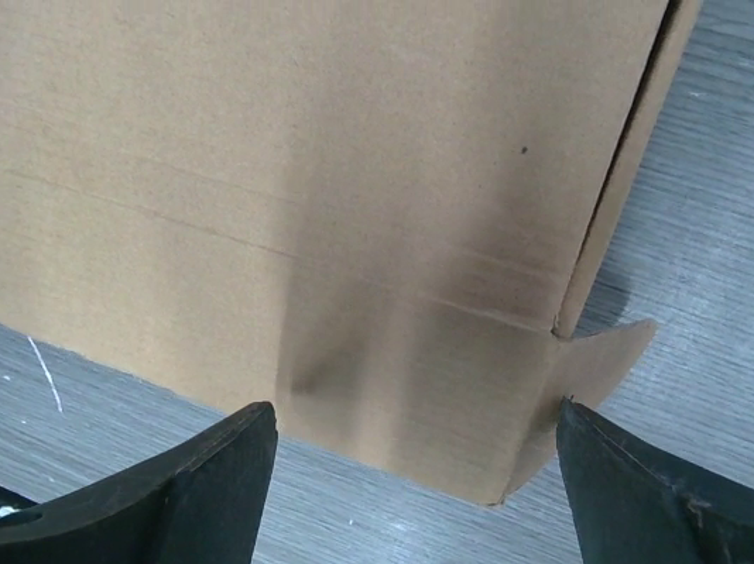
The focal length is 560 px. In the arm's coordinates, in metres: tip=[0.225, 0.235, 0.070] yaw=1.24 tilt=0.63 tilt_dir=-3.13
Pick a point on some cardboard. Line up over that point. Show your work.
Cardboard: at (339, 212)
Spot straight below the gripper: (410, 411)
Gap right in the image ≈ -0.014 m
Gap up in the image ≈ 0.053 m
Image right, in the arm's axes = (cos(yaw), sin(yaw)) = (cos(1.24), sin(1.24)) = (0.325, 0.946)
Image up, in the arm's axes = (-sin(yaw), cos(yaw)) = (-0.946, 0.325)
Move = gap right * image right + gap up * image up = -0.014 * (0.325, 0.946) + 0.053 * (-0.946, 0.325) = (-0.055, 0.004) m
New position = tip + move = (0.225, 0.235) + (-0.055, 0.004) = (0.170, 0.239) m
Length of the move = sqrt((-0.055)^2 + 0.004^2) = 0.055 m
Lined up to begin with (within 0.02 m)? 0.055 >= 0.02, so no
